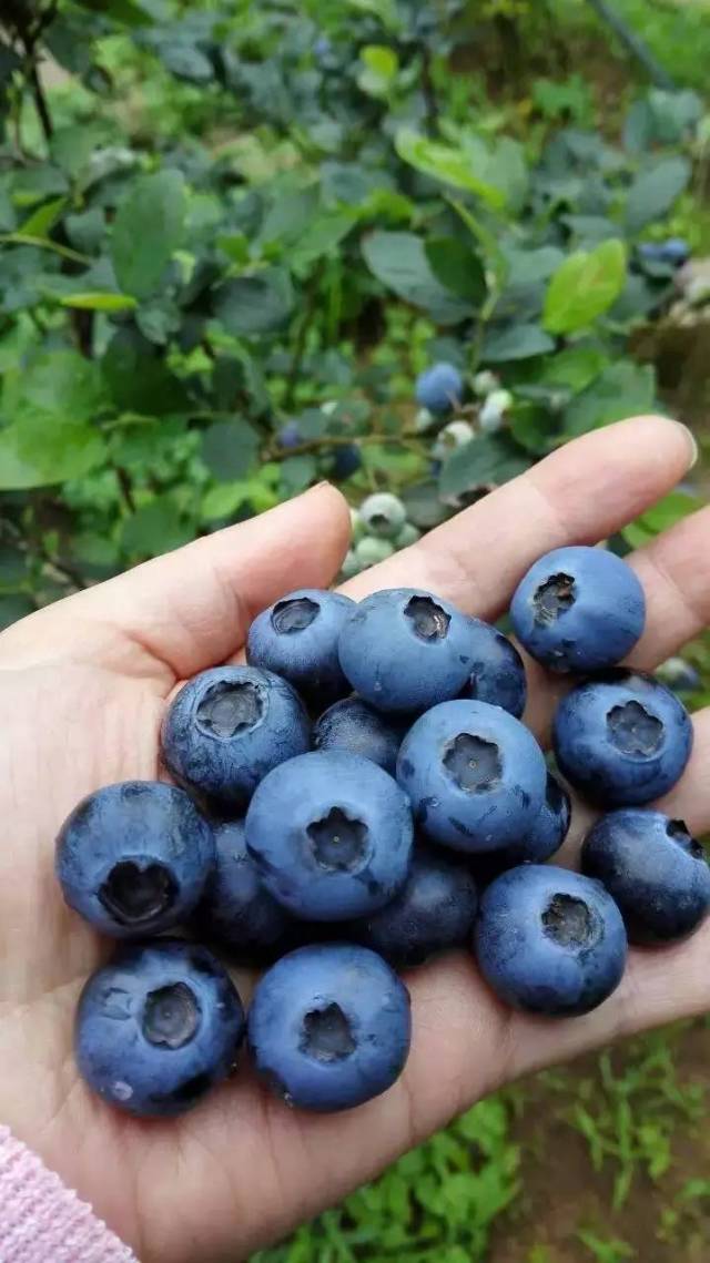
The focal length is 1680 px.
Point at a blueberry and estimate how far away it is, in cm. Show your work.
Location: (158, 1027)
Edges: (114, 1104), (202, 947)
Apparent span = √((202 - 114)² + (1104 - 947)²) = 180 px
Physical span ≈ 2.0 cm
Distance = focal length · physical span / apparent span = 1680 · 2.0 / 180 = 18.7 cm
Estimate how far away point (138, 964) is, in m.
0.19
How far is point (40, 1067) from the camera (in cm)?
19.4
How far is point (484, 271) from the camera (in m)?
0.24
